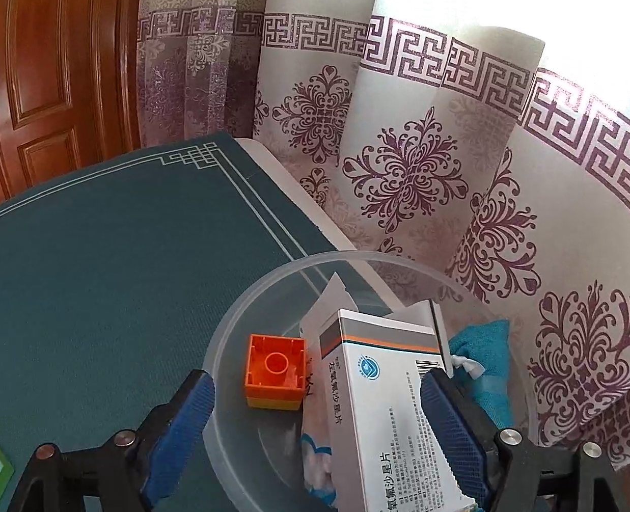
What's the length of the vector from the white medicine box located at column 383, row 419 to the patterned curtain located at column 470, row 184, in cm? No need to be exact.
26
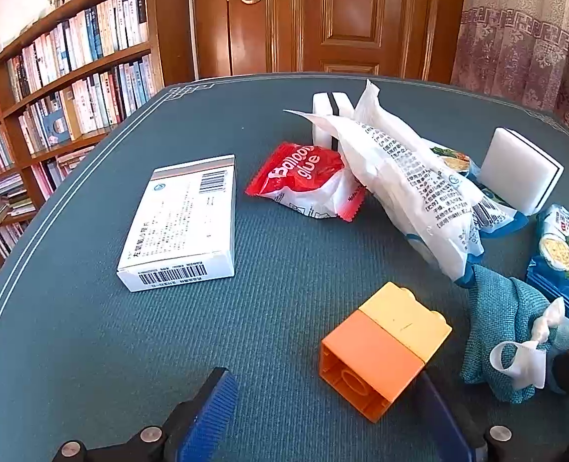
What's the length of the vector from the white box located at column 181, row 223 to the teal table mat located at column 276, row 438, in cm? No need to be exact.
12
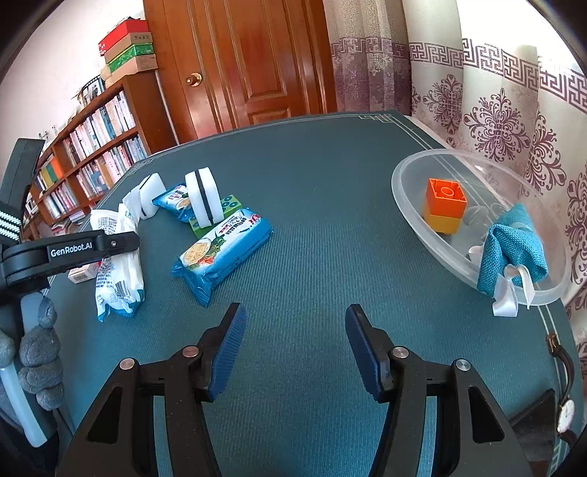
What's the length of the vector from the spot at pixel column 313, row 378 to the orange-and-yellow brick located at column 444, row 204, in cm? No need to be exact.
17
